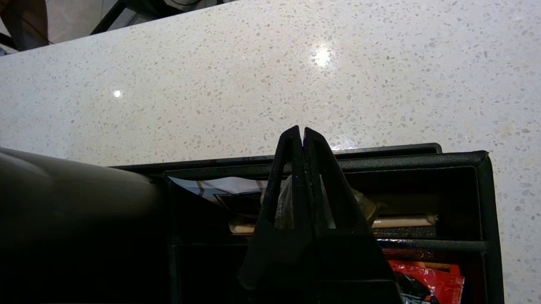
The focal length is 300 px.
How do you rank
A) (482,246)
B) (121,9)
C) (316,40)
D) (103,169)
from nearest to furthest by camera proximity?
(482,246)
(103,169)
(316,40)
(121,9)

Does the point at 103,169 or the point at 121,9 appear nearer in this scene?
the point at 103,169

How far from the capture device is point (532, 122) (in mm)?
215

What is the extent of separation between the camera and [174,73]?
0.310 metres

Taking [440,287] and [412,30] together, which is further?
[412,30]

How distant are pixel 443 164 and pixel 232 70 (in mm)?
217

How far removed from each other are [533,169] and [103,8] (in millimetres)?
1867

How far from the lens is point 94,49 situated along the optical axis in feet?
1.136

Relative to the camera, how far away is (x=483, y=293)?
12.6cm

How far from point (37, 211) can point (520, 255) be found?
0.286m

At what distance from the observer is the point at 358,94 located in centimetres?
25.5

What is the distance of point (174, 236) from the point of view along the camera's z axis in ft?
0.565

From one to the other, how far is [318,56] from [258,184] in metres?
0.169

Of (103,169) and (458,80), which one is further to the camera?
(458,80)

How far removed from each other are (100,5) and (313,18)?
5.580 ft

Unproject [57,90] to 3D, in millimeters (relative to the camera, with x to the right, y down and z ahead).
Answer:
(-245, -71, 343)

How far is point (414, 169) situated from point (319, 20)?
20.3 centimetres

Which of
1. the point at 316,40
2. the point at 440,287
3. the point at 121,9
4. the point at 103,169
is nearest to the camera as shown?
the point at 440,287

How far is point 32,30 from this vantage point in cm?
98.2

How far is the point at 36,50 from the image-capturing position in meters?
0.368

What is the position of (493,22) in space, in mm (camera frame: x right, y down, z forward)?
(185, -108, 239)

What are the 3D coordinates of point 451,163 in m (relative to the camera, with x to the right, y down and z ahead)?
(0.080, 0.005, 0.127)

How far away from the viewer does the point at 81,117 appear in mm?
324
